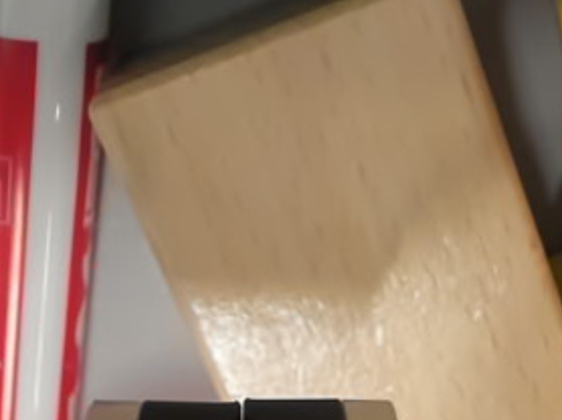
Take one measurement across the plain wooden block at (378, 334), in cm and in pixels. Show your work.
Real size ~ 4.3 cm
Endpoints: (223, 389), (549, 274)
Size in the image = sqrt((549 - 223)**2 + (389 - 274)**2) = 346 px
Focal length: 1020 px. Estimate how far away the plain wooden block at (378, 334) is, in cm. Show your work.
Depth = focal length * real size / size in the image = 1020 * 4.3 / 346 = 12.7 cm
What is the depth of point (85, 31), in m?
0.124
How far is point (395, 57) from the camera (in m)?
0.117
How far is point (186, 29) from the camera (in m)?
0.137
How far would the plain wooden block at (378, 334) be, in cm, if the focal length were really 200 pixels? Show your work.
Depth = focal length * real size / size in the image = 200 * 4.3 / 346 = 2.5 cm
